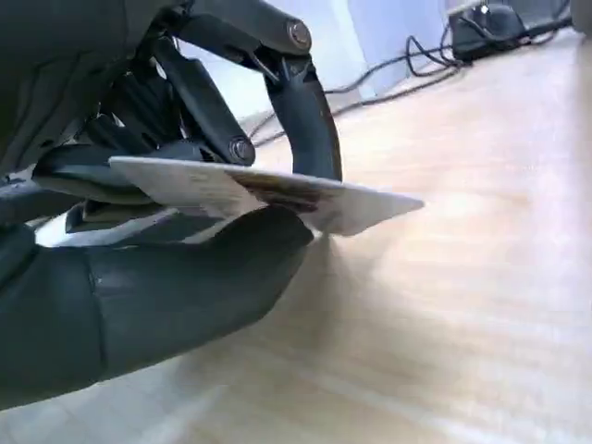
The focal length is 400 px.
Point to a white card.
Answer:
(277,192)

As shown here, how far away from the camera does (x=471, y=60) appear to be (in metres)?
0.347

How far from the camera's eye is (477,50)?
33.1cm

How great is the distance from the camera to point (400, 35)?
406 millimetres

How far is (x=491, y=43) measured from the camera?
1.052 feet
